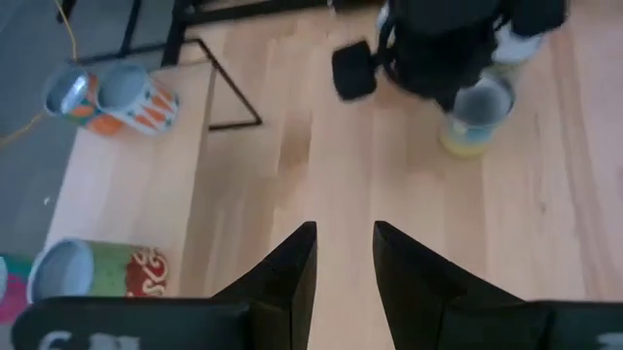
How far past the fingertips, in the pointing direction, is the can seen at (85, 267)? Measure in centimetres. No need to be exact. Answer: about 11 centimeters
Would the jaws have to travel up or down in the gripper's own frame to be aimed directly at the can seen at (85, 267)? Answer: down
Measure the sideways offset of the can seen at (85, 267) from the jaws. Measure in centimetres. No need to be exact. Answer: left 19 centimeters
